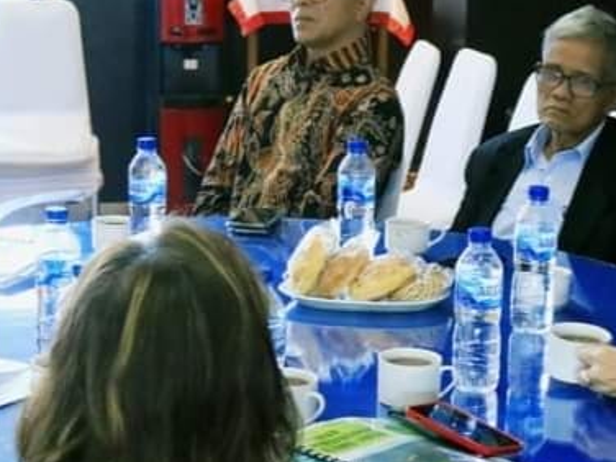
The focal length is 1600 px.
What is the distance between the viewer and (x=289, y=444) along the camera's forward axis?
1641 mm

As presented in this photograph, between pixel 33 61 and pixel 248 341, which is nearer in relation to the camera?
pixel 248 341

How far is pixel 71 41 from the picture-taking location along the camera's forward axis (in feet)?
19.9

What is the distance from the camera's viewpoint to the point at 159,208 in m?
3.43

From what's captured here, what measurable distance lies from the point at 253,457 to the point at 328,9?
2.41m

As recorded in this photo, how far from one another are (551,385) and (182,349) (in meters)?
1.13

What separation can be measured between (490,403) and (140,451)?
1.03 metres

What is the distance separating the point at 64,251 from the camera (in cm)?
303

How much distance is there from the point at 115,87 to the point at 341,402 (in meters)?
5.29

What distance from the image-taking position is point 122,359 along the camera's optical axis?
151 centimetres

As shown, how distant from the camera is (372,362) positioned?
102 inches

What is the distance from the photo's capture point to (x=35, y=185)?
5.91 m

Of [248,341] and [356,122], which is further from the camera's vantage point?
[356,122]

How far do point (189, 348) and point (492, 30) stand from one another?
434 cm

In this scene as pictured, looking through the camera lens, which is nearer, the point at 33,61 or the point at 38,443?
the point at 38,443

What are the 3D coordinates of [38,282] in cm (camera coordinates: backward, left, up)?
(-285, 48, -9)

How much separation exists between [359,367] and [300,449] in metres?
0.43

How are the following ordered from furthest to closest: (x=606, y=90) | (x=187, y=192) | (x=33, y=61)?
(x=187, y=192), (x=33, y=61), (x=606, y=90)

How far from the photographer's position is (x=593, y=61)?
3.51 metres

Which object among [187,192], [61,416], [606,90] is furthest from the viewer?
[187,192]

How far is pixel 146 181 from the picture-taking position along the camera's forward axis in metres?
3.31

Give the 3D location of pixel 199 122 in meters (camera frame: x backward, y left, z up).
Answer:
(-7.30, 0.50, 0.50)

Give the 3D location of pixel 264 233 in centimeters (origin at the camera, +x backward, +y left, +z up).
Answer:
(-341, 9, -1)
